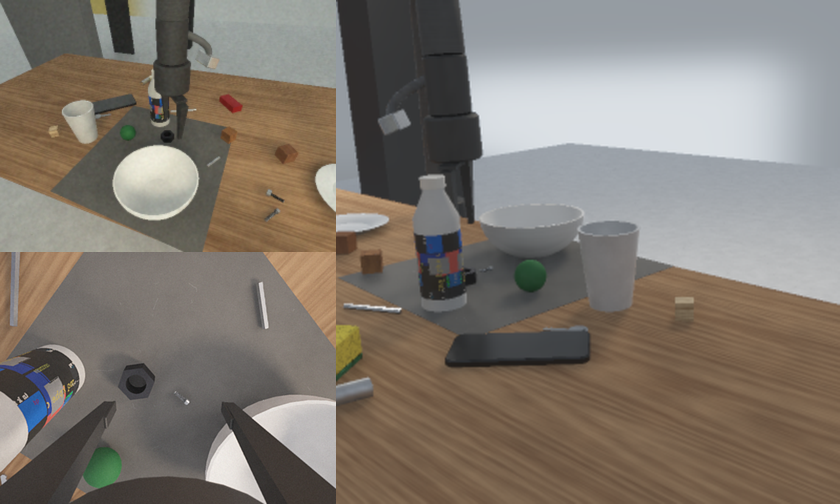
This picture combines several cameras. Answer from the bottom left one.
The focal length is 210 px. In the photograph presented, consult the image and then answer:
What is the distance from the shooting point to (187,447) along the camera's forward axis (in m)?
0.254

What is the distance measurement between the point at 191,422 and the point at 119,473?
98mm

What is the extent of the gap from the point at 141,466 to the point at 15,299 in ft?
0.734

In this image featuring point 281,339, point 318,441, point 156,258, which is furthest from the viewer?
point 318,441

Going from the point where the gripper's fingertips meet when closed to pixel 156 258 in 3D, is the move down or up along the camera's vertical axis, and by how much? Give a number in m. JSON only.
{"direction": "up", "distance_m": 0.127}

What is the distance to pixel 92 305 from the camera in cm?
19.5

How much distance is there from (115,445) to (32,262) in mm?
203

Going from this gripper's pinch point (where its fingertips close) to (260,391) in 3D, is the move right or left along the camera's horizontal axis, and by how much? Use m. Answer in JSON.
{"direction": "right", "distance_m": 0.102}

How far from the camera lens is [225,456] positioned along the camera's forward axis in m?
0.245

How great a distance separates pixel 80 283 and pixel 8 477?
10.23 inches

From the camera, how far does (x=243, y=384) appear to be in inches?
8.88

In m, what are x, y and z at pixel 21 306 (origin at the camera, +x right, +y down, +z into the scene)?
(-0.137, -0.067, 0.194)

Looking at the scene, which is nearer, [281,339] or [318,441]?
[281,339]

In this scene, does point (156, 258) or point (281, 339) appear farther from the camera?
point (281, 339)

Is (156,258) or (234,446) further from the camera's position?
(234,446)

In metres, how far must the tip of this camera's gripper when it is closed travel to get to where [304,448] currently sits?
0.195

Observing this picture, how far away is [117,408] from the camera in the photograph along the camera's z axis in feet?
0.766

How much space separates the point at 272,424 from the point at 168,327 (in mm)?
163

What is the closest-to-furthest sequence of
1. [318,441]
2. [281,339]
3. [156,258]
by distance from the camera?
[156,258], [281,339], [318,441]

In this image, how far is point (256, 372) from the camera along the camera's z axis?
22.1 cm

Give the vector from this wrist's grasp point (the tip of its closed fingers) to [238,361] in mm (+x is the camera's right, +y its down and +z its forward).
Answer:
(73, -39, 56)

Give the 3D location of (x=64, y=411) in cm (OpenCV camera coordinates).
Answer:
(-11.6, 3.8, 23.3)

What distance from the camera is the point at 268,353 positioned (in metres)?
0.214

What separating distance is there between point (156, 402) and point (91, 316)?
11.1cm

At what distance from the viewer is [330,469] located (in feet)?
0.763

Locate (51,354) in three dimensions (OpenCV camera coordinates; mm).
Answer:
(-102, -20, 182)

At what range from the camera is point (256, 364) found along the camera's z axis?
21.7cm
